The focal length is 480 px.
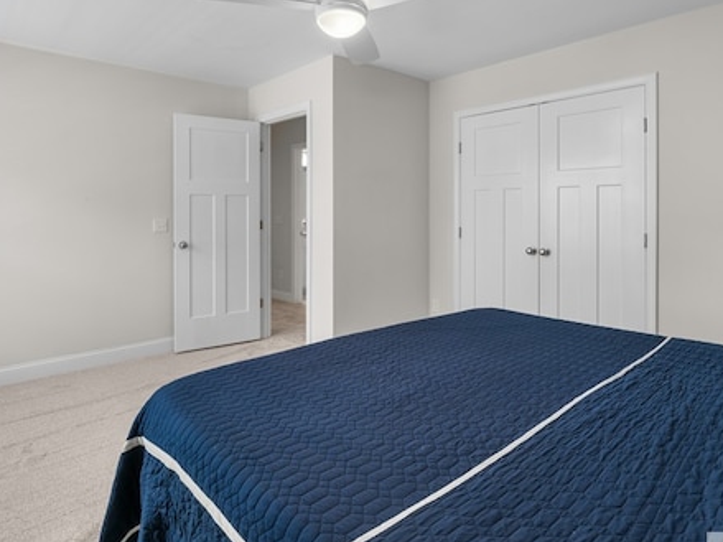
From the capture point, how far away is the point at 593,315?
3.42 meters

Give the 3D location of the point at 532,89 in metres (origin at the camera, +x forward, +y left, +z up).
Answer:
(3.61, -1.28, 1.36)

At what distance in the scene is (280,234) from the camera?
21.5 ft

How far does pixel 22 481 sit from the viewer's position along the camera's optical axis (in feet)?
7.14

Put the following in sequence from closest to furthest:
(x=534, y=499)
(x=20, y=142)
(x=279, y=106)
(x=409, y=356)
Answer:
(x=534, y=499) < (x=409, y=356) < (x=20, y=142) < (x=279, y=106)

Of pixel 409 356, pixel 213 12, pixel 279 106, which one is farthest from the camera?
pixel 279 106

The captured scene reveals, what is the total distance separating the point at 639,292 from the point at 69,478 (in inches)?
132

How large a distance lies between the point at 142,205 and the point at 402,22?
2498mm

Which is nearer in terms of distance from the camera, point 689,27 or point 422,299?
point 689,27

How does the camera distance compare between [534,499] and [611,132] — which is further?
[611,132]

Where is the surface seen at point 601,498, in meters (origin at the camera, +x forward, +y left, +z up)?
(0.86, -0.41, -0.39)

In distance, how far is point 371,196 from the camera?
3.94m

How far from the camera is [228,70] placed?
3898mm

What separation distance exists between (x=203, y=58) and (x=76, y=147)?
1.17 metres

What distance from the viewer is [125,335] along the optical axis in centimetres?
394

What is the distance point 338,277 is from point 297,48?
5.60 feet

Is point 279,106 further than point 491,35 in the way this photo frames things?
Yes

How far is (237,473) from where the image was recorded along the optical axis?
95cm

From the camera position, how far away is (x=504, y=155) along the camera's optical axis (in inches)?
151

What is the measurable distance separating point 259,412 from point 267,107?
3.66 metres

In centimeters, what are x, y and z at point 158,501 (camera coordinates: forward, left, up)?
(121, 50, -57)

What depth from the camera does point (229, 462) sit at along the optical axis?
98cm

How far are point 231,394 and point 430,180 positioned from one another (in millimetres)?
3444
